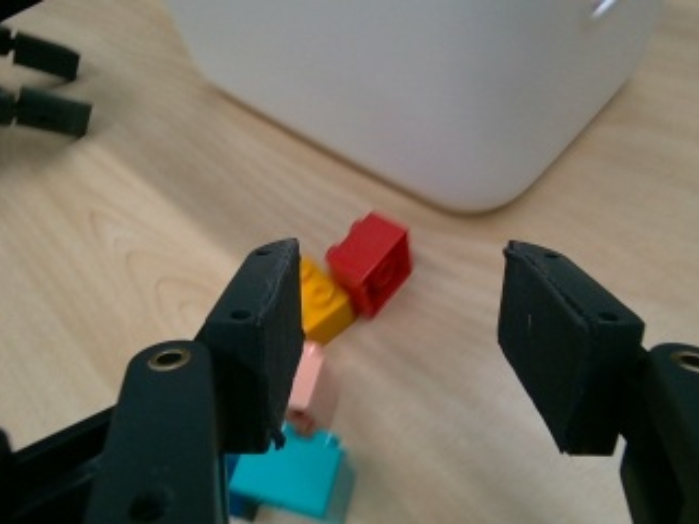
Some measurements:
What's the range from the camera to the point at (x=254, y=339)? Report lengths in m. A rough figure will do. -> approx. 0.07 m
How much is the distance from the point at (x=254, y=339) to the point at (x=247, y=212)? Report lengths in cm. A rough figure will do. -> approx. 19 cm
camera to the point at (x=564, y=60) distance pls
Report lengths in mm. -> approx. 164 mm
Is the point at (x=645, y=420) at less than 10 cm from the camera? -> yes
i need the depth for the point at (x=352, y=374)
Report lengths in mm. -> approx. 194 mm
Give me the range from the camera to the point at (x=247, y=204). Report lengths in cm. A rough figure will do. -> approx. 26 cm
